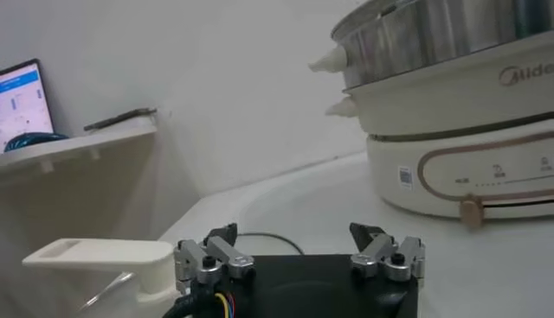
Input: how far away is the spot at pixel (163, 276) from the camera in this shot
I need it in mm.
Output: 263mm.
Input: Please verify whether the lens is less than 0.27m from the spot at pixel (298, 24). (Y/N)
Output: N.
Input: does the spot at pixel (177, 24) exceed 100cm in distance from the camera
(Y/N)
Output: N.
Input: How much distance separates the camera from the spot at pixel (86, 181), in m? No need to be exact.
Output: 0.78m.
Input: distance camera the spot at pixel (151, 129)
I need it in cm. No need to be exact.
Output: 69cm.
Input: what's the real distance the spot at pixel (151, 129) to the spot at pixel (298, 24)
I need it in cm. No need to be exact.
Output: 43cm.
